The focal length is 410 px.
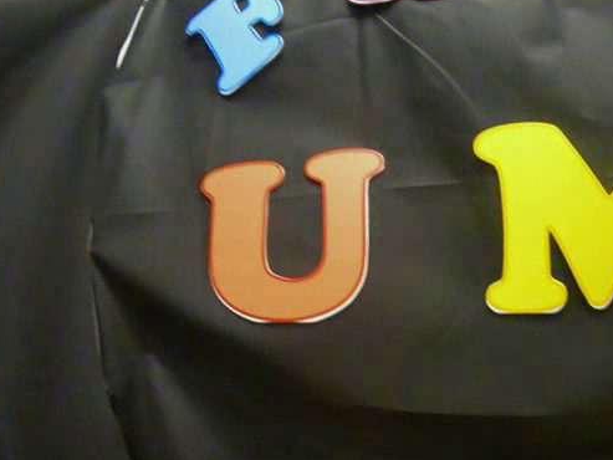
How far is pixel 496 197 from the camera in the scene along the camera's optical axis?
1.524ft

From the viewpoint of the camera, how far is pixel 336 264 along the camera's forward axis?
54.0cm

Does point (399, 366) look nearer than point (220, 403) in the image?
Yes

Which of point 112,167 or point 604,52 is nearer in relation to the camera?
point 604,52

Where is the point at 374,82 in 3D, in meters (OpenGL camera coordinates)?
(0.092, 0.252, -0.551)

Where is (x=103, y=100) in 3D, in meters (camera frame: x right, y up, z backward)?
(-0.450, 0.344, -0.762)

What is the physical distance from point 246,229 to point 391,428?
0.40 metres

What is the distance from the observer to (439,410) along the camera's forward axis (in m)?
0.47

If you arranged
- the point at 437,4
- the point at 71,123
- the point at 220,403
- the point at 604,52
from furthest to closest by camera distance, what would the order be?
the point at 71,123 → the point at 220,403 → the point at 437,4 → the point at 604,52

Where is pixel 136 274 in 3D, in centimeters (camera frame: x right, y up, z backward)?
(-30.5, -7.6, -66.3)

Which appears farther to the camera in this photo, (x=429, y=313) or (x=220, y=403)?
(x=220, y=403)

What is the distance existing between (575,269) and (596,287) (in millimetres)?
39

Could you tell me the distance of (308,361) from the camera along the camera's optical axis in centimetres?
54.0

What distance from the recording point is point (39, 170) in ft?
2.12

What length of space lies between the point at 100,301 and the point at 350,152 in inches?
21.54

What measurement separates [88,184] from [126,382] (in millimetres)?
446

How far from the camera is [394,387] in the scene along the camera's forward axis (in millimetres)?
494

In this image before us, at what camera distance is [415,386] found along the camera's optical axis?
0.48 m

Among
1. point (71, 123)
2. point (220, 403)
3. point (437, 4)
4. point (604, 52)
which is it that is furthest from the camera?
point (71, 123)

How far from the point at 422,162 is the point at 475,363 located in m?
0.31

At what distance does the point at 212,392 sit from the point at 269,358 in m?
0.14

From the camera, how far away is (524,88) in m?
0.45

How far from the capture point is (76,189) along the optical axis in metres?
0.71
